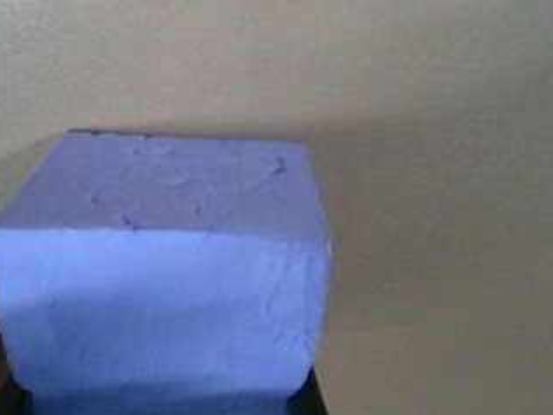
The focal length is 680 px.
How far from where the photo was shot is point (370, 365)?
20.6cm

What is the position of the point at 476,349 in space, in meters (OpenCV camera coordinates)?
(0.057, 0.040, 0.206)

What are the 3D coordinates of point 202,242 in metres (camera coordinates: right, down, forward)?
(-0.013, 0.006, 0.120)

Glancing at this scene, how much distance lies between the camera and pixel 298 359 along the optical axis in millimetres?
132

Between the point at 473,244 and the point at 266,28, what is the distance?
0.269 ft

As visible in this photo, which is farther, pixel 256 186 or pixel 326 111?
pixel 326 111

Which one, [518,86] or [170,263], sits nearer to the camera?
[170,263]

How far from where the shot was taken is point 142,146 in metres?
0.164

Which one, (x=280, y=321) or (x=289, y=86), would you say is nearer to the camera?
(x=280, y=321)

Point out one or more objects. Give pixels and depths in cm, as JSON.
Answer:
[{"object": "purple block", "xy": [160, 279], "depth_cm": 12.2}]

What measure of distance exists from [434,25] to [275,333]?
0.088 m

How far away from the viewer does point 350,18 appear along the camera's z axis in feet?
0.545

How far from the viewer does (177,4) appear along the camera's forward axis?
162 millimetres

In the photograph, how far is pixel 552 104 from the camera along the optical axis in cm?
17.8

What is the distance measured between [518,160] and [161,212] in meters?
0.103

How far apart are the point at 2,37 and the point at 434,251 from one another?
0.420 ft

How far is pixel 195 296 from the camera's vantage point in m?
0.124

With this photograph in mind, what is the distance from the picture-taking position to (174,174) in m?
0.146
